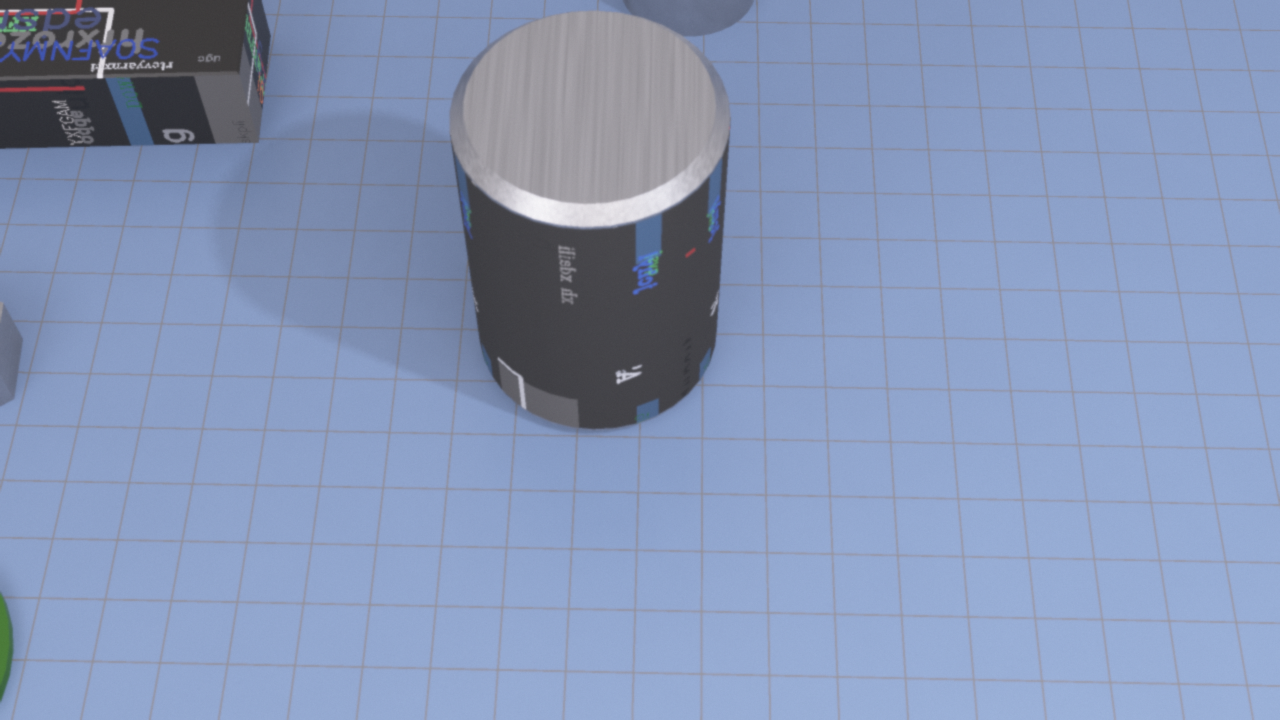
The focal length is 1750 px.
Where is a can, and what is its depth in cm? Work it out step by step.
Position in the image: (593, 214)
Edges: (465, 238), (724, 201)
Span in the image = sqrt((724 - 465)^2 + (238 - 201)^2) = 262 px
True span: about 7.1 cm
Depth = focal length * true span / span in the image = 1750 * 7.1 / 262 = 47.4 cm
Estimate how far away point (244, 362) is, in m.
0.543
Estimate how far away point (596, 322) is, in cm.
47.6
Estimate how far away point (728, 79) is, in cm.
60.6
